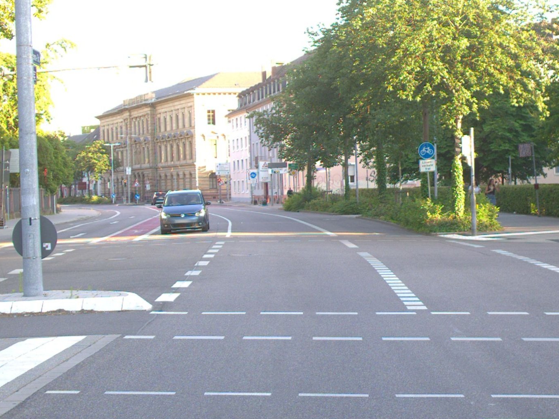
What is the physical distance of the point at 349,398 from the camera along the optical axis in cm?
1015

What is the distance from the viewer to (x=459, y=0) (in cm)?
4291

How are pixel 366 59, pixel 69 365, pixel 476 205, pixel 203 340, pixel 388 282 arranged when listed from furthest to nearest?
pixel 366 59 > pixel 476 205 > pixel 388 282 > pixel 203 340 > pixel 69 365

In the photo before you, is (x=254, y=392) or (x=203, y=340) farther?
(x=203, y=340)

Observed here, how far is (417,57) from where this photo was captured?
43.9 meters

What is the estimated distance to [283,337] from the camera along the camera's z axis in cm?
1447

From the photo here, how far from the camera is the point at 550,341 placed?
14138 mm

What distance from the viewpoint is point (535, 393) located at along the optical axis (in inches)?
414

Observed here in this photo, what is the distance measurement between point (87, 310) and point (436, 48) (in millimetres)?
27401

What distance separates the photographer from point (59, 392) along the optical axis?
10.4 meters

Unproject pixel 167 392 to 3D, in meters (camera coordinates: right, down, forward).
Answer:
(-0.84, 1.36, 10.53)

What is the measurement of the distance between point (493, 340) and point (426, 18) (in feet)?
102

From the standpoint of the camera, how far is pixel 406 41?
43866mm

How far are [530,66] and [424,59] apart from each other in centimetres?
517

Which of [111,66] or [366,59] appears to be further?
[366,59]

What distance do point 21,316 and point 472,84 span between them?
95.6 ft

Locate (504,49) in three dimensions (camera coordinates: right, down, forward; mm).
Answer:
(6950, -4927, 43223)

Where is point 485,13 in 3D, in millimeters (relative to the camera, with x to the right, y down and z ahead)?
(6629, -6270, 44972)

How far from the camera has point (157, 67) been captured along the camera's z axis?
144 feet

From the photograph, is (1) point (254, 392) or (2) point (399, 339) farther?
(2) point (399, 339)

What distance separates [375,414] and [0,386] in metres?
3.09

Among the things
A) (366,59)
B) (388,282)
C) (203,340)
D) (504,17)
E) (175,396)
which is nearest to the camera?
(175,396)

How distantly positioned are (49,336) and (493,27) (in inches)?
1338
